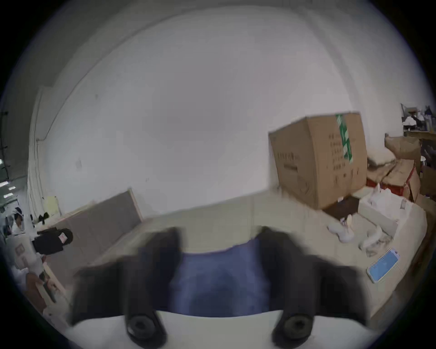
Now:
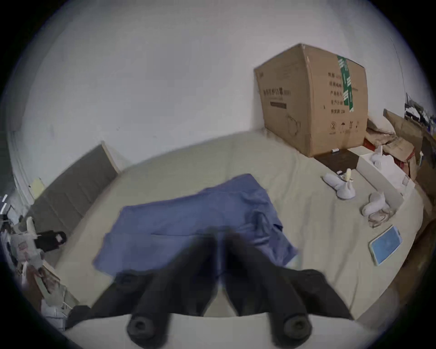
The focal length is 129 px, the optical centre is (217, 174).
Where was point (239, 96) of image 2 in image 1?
[257, 159]
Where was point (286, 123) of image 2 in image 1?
[297, 183]
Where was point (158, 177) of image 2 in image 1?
[188, 231]
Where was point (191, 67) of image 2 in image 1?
[215, 133]
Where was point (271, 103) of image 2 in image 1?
[284, 165]
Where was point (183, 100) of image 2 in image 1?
[209, 163]
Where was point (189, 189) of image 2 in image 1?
[220, 244]
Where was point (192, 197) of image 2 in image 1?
[224, 251]
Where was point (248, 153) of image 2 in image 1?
[267, 213]
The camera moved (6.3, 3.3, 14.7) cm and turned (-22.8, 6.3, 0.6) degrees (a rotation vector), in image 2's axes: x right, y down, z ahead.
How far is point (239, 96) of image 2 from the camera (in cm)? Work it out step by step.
In image 1: (257, 159)
Lens distortion: too large to triangulate
Depth ≈ 88.8 cm
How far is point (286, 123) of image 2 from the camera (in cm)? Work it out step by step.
In image 1: (297, 183)
Lens distortion: too large to triangulate
Depth ≈ 63.1 cm
